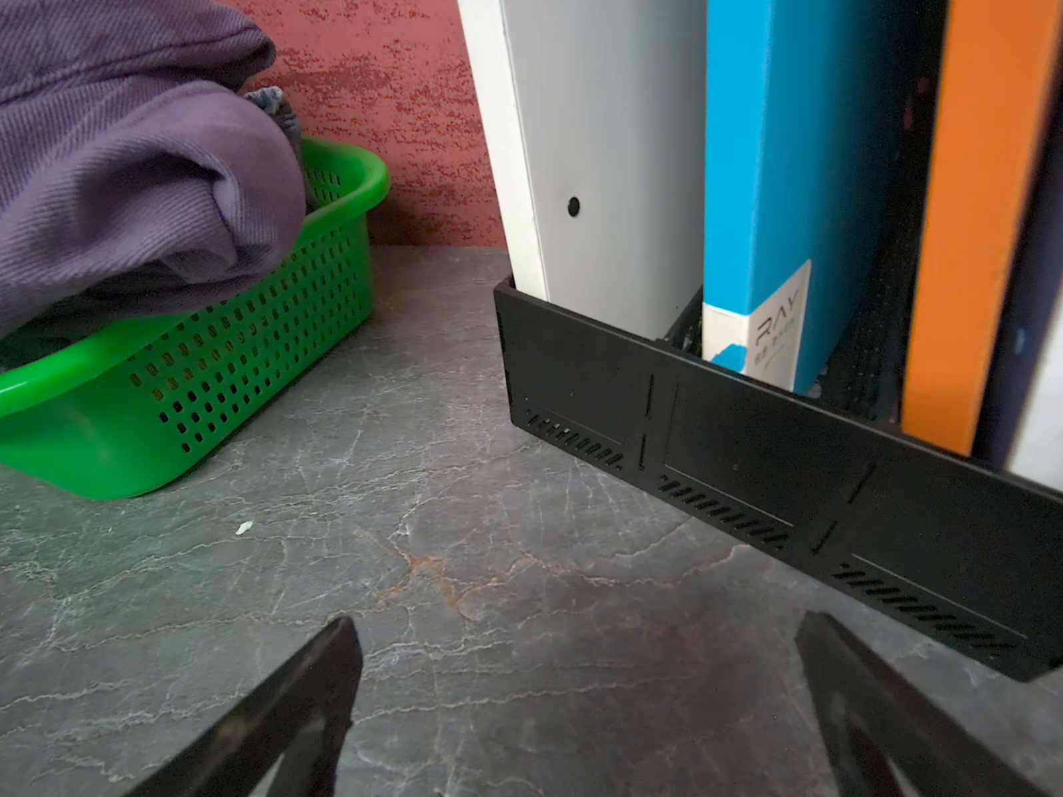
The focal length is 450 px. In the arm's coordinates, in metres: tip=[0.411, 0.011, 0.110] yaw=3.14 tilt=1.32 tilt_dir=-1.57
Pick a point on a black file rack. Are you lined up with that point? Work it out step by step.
Black file rack: at (1008, 568)
Where the gripper would land if lowered vertically: (584, 771)
Error right in the picture ≈ 0.145 m
Error up in the picture ≈ 0.040 m
Picture right, in the arm's axes = (cos(yaw), sin(yaw)) = (cos(3.14), sin(3.14)) = (-1.000, 0.002)
Picture up, in the arm's axes = (-sin(yaw), cos(yaw)) = (-0.002, -1.000)
Move = error right × picture right + error up × picture up = 0.145 × (-1.000, 0.002) + 0.040 × (-0.002, -1.000) = (-0.145, -0.040) m
Target = tip + move = (0.411, 0.011) + (-0.145, -0.040) = (0.266, -0.029) m
Length of the move = √((-0.145)² + (-0.040)²) = 0.150 m
Lined up (within 0.02 m)? 0.150 ≥ 0.02, so no
